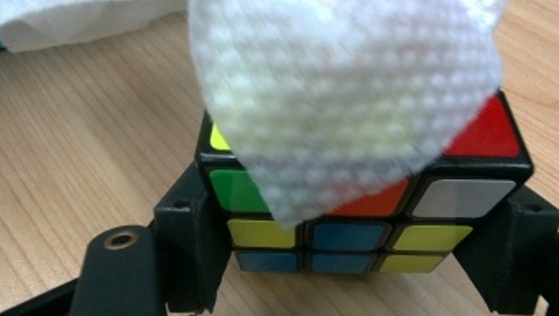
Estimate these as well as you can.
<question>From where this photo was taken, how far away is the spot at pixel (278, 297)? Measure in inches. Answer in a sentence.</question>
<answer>Relative to the camera, the spot at pixel (278, 297) sits at a depth of 4.5 inches.</answer>
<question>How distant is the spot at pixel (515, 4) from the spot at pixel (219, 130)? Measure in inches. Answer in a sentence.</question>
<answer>The vector from the spot at pixel (219, 130) to the spot at pixel (515, 4) has a length of 9.6 inches.</answer>
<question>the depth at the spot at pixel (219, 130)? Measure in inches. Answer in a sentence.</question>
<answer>The spot at pixel (219, 130) is at a depth of 2.0 inches.</answer>
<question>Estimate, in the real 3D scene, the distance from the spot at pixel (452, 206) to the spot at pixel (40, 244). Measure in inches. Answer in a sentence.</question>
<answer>Measured point to point, the spot at pixel (452, 206) and the spot at pixel (40, 244) are 5.0 inches apart.</answer>
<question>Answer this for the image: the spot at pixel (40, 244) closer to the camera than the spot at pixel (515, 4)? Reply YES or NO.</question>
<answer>YES</answer>
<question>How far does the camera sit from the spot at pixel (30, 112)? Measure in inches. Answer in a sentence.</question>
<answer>By my estimate, the spot at pixel (30, 112) is 6.1 inches from the camera.</answer>
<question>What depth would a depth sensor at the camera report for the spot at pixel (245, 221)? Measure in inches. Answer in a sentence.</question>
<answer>Seen from the camera, the spot at pixel (245, 221) lies at a depth of 2.7 inches.</answer>
